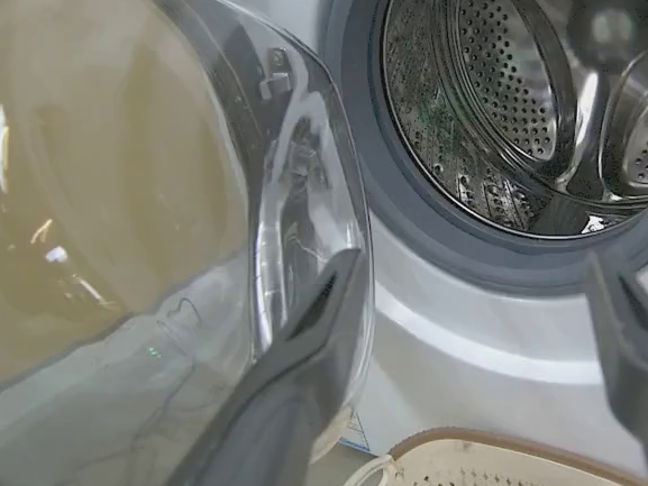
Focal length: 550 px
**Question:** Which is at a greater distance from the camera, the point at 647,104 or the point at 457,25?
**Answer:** point at 457,25

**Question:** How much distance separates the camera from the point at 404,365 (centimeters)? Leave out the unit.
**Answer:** 61.6

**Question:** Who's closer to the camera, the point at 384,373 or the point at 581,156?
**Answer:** point at 384,373

